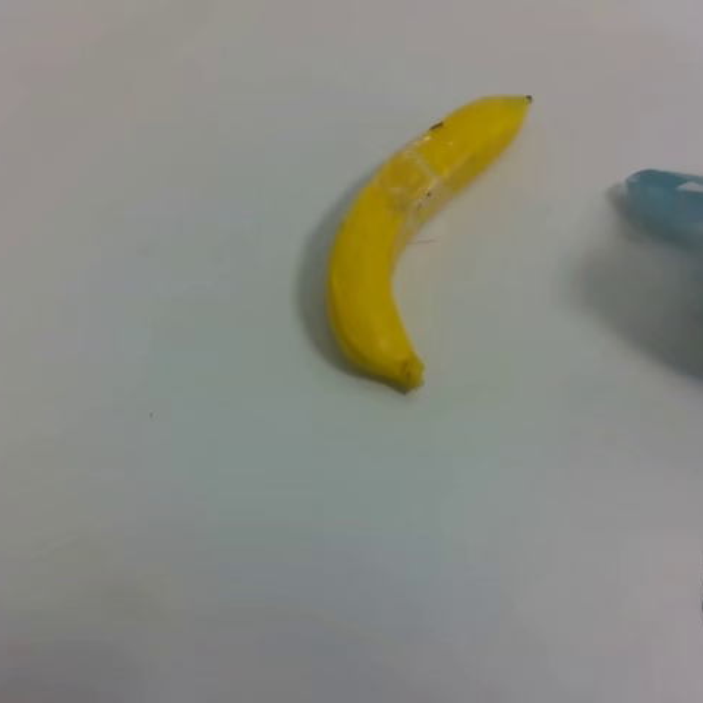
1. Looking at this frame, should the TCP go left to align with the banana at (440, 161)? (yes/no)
No.
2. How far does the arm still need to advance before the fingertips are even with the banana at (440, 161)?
34.3 cm.
